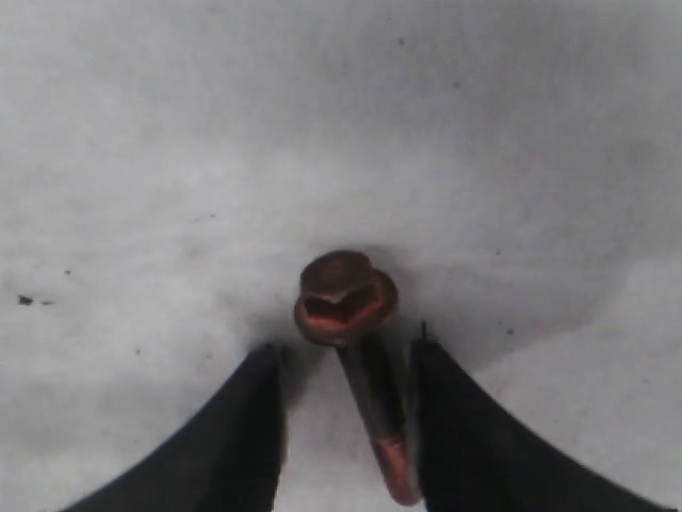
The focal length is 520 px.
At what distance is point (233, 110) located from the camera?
3.73 inches

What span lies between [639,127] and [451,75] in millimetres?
39

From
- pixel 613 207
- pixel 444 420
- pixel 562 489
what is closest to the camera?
pixel 562 489

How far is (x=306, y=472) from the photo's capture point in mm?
142

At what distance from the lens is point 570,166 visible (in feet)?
0.343

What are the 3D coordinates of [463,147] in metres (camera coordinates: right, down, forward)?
(0.023, -0.016, 0.101)

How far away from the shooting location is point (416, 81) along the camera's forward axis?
3.72 inches

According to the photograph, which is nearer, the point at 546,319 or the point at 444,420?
the point at 444,420

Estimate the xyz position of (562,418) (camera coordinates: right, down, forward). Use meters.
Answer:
(0.058, 0.049, 0.140)

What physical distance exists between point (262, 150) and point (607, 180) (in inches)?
2.72

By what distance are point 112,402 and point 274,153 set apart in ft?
0.242

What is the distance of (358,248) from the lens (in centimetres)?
11.0

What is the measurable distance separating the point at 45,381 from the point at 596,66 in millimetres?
132

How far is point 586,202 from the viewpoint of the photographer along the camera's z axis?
0.109 m

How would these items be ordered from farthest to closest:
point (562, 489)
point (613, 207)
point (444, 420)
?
point (613, 207)
point (444, 420)
point (562, 489)

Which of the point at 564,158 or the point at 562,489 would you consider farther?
the point at 564,158

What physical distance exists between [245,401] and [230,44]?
0.198 ft

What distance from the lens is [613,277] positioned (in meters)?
0.119

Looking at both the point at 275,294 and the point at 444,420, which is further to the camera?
the point at 275,294

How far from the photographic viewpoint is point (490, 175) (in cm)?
10.4

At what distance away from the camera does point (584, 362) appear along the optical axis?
13.0 cm

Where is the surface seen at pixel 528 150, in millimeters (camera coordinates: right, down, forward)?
(36, -16, 102)

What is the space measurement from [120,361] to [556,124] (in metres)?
0.105
